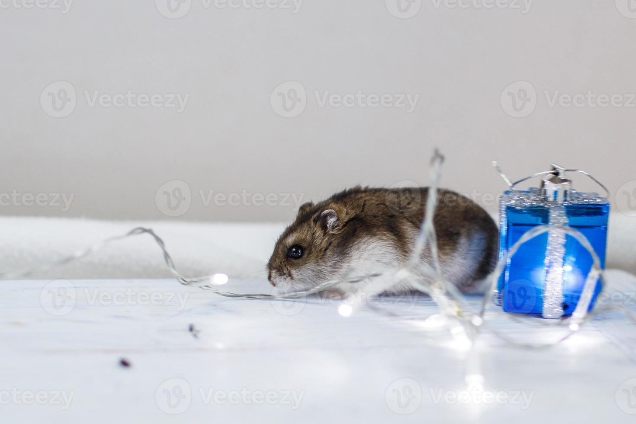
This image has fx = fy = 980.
The depth at the blue gift box ornament is 33 cm.
A straight line from the hamster located at (381, 239) to the blue gift box ornament located at (551, 250) would be 7 cm long.
Pixel (317, 37) sits 50 cm from the camera.
